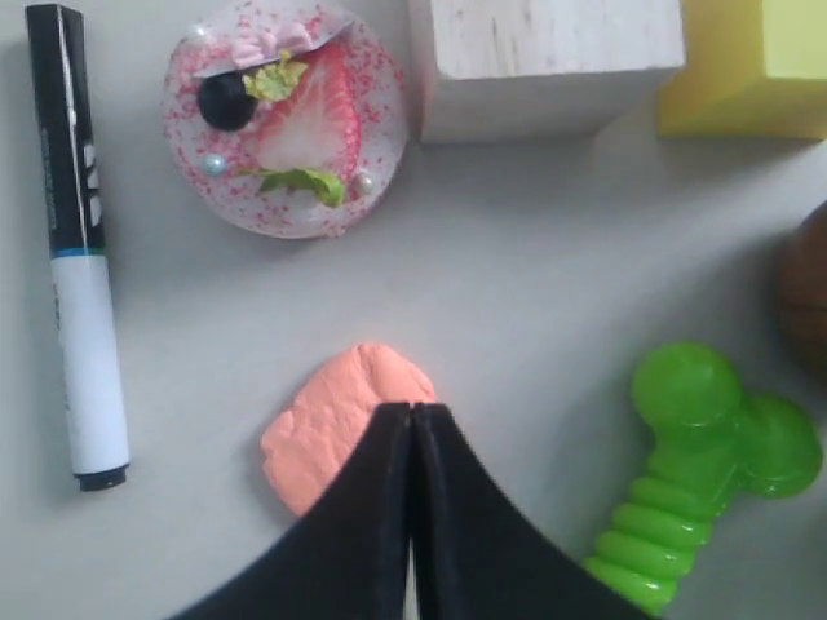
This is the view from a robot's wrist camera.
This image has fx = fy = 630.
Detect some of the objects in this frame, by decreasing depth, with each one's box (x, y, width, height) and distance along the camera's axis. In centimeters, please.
- black and white marker: [26, 4, 103, 487], 18.7 cm
- brown round object: [775, 203, 52, 182], 18.7 cm
- green plastic toy: [584, 342, 239, 273], 18.5 cm
- yellow block: [658, 0, 169, 140], 15.8 cm
- pink decorated round toy: [163, 0, 245, 239], 15.6 cm
- white block: [408, 0, 277, 142], 15.1 cm

